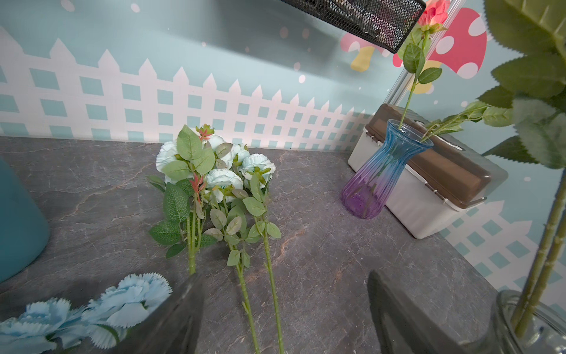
Which way should you move, and how far in each direction, so you point directly at the blue flower near x=126, y=304? (in cm) left: 16.0, then down: 11.3
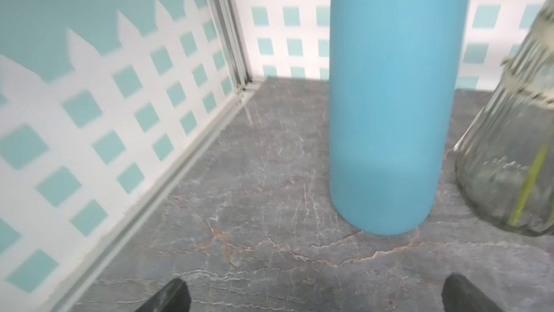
Which way should you move, and how far in each direction, so you point directly at the vase near x=541, y=145? (in cm) right: 15.0, then up: 1.0
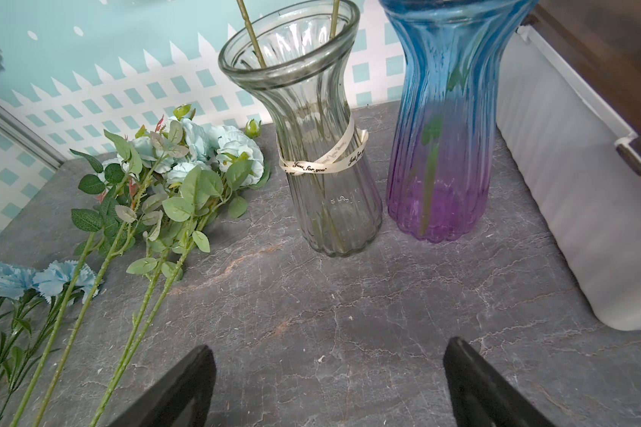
Which way should you move, and how far in each direction, so you point directly at the blue vase near x=455, y=35? (in cm) right: 7.3, then up: 11.1
